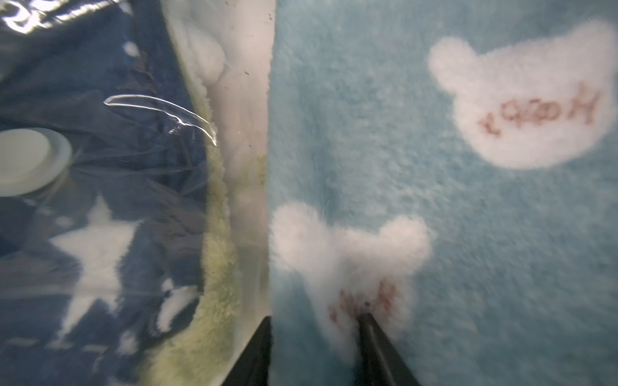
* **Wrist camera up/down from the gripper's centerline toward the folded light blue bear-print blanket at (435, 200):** up
